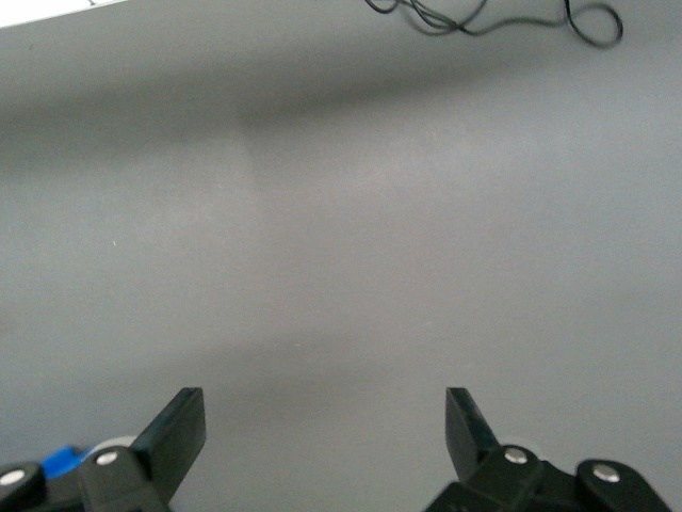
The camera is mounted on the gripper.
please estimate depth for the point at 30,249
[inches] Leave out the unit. 22.9
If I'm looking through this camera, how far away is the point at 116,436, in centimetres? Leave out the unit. 60.6
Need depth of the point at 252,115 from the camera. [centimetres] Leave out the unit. 56.7
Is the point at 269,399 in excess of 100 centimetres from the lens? nope
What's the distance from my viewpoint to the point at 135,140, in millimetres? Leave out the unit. 569
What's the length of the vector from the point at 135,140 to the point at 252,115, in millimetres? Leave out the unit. 166
